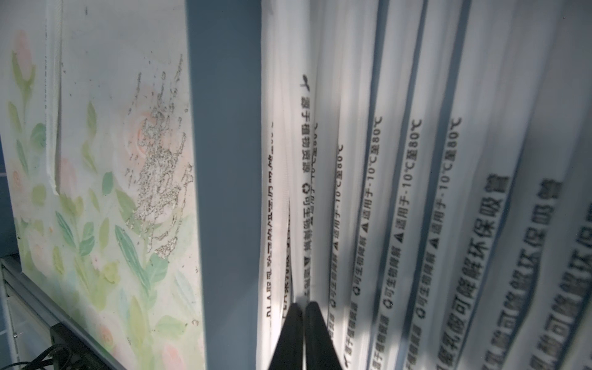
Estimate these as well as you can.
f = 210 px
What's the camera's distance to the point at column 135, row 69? 0.16m
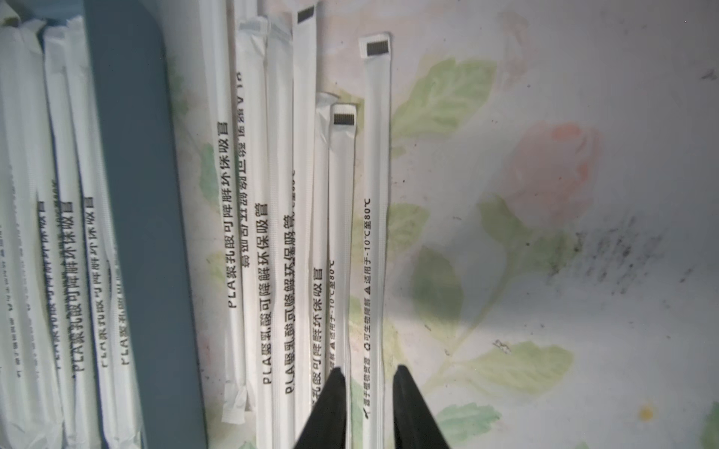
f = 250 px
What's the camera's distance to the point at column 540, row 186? 0.12m
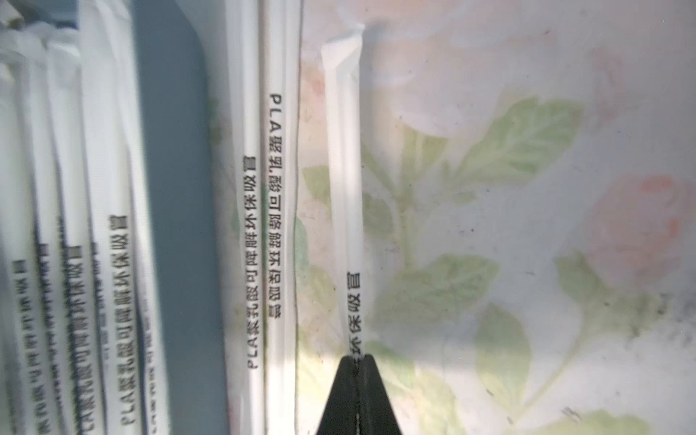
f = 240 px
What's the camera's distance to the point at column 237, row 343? 0.12m
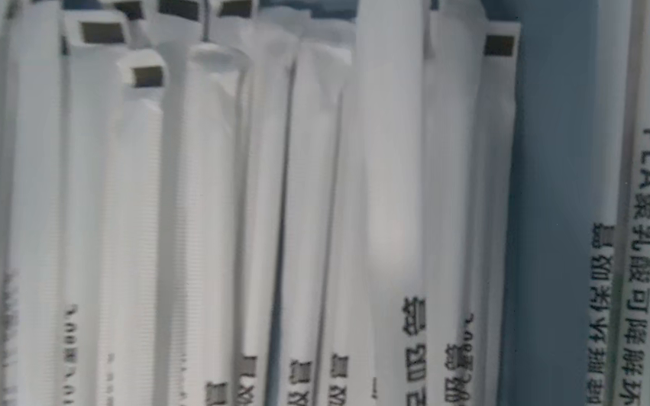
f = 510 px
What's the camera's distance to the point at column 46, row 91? 0.15m
